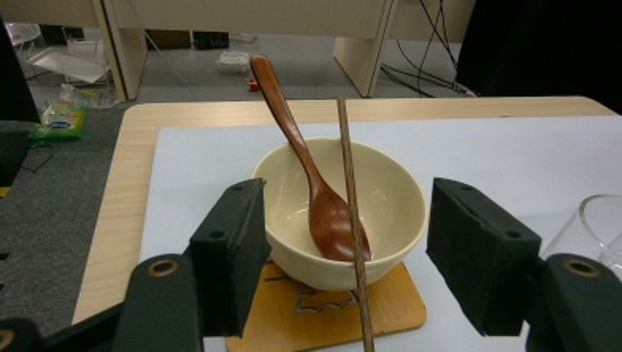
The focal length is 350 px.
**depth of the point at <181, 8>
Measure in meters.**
1.42

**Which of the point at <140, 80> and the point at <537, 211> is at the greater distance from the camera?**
point at <140, 80>

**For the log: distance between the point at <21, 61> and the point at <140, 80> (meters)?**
0.50

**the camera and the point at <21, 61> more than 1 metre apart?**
yes

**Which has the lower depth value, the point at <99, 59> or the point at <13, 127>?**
point at <13, 127>

